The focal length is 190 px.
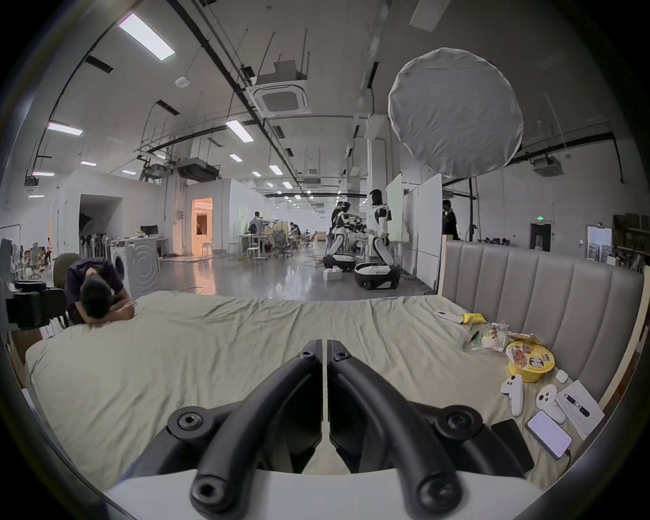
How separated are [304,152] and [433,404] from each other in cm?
829.8

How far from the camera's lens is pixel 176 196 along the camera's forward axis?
5575 mm

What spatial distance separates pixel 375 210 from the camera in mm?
2770

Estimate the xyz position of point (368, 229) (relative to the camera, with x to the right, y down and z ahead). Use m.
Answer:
(0.630, -0.455, 2.765)

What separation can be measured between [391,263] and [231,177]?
705.7 cm

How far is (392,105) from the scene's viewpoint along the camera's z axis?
2.884 ft

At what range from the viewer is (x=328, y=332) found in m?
0.706

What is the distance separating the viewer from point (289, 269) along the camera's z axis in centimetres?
455.0

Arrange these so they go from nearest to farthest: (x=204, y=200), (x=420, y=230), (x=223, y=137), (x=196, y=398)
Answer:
(x=196, y=398) → (x=420, y=230) → (x=223, y=137) → (x=204, y=200)

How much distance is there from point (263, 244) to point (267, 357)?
6.010 meters

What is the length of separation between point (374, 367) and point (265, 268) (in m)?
4.377

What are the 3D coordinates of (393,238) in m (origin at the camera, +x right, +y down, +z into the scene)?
(1.413, -0.441, 3.792)

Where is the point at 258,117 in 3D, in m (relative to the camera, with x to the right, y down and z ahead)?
(-1.604, -3.409, 3.606)

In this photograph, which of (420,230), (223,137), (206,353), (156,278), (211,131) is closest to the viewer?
(206,353)

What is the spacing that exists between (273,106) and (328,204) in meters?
4.553

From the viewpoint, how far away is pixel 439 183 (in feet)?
7.559

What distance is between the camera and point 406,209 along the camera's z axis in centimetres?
395.9

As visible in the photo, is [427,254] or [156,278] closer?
[156,278]

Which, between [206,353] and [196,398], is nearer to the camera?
[196,398]

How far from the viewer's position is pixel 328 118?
5.259 m

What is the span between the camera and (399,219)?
3.695 meters

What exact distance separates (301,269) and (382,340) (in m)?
3.986

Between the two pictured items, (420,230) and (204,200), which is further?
(204,200)
